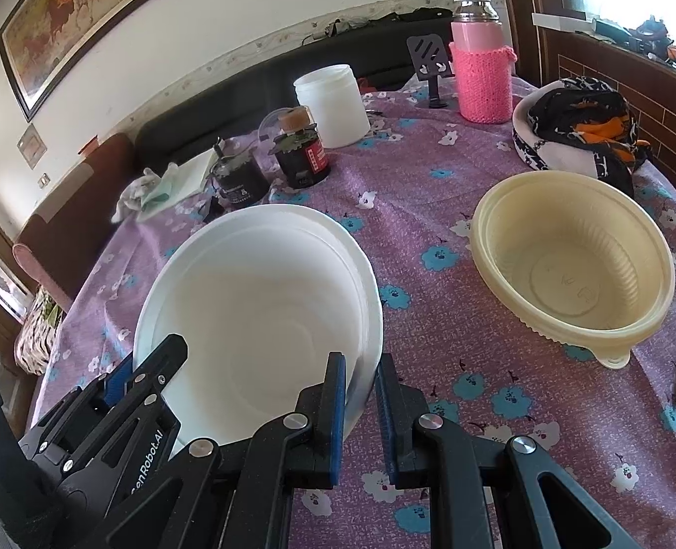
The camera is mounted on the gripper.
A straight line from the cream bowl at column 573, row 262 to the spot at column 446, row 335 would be twelve centimetres long.
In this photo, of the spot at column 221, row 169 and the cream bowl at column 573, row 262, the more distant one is the spot at column 221, row 169.
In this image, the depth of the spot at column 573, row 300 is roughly sixteen centimetres.
